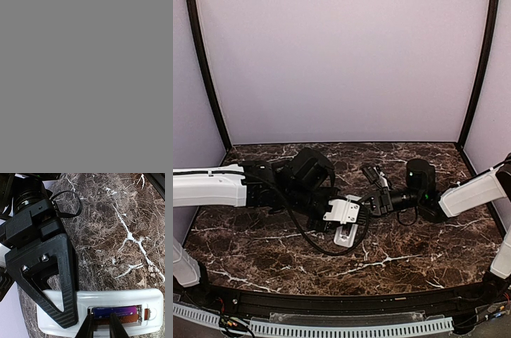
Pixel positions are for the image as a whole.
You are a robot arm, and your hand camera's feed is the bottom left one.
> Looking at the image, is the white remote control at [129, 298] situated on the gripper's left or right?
Right
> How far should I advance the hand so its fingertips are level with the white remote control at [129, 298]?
1.5cm
